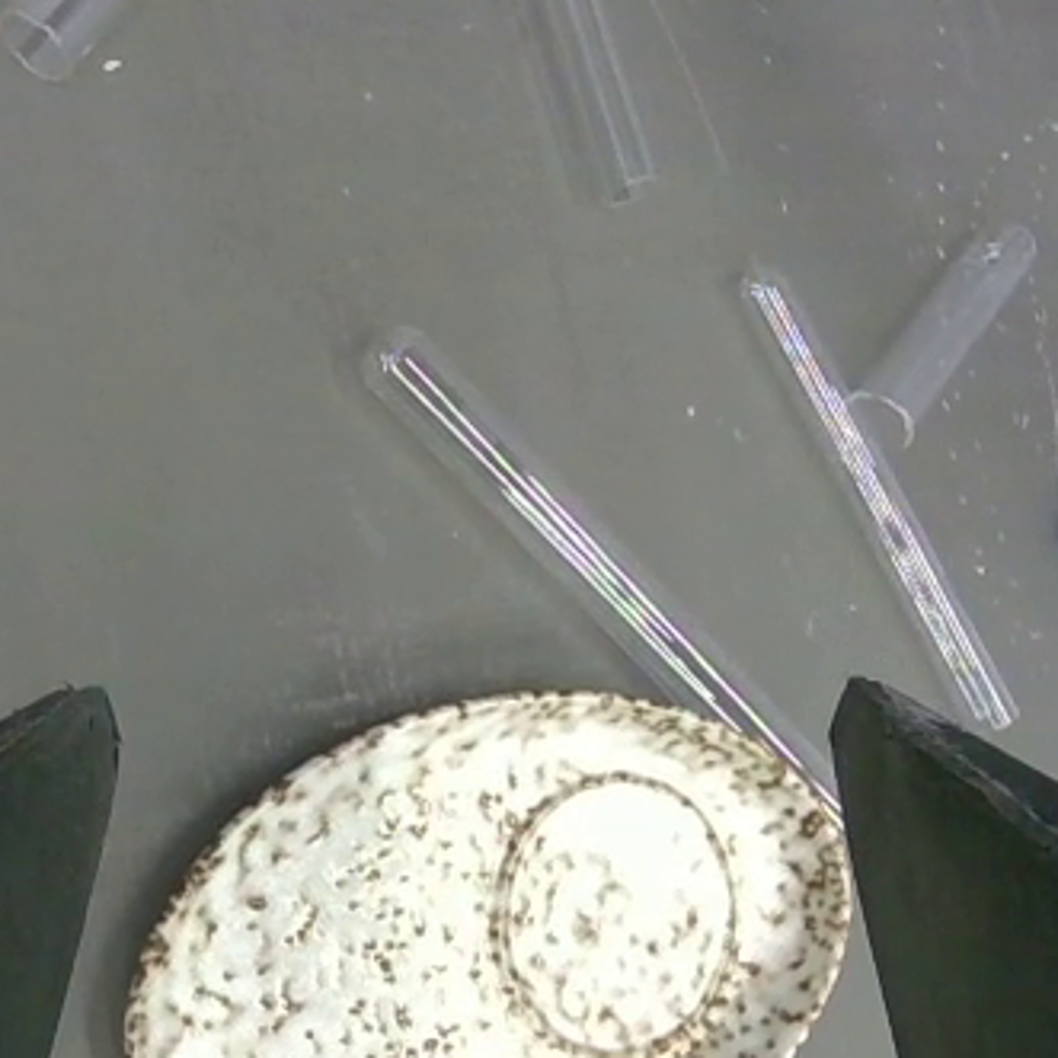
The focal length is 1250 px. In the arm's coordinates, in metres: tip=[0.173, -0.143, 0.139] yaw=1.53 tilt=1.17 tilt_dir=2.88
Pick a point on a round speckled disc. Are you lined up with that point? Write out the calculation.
Round speckled disc: pixel (513, 950)
Going straight down, the gripper lands at: (193, 780)
Gap right in the image ≈ 0.073 m
Gap up in the image ≈ -0.035 m
Image right, in the arm's axes = (cos(yaw), sin(yaw)) = (cos(1.53), sin(1.53)) = (0.041, 0.999)
Image up, in the arm's axes = (-sin(yaw), cos(yaw)) = (-0.999, 0.041)
Move = gap right × image right + gap up × image up = 0.073 × (0.041, 0.999) + (-0.035) × (-0.999, 0.041) = (0.038, 0.071) m
New position = tip + move = (0.173, -0.143) + (0.038, 0.071) = (0.211, -0.072) m
Length of the move = √(0.038² + 0.071²) = 0.081 m
Lined up (within 0.02 m)? 0.081 ≥ 0.02, so no
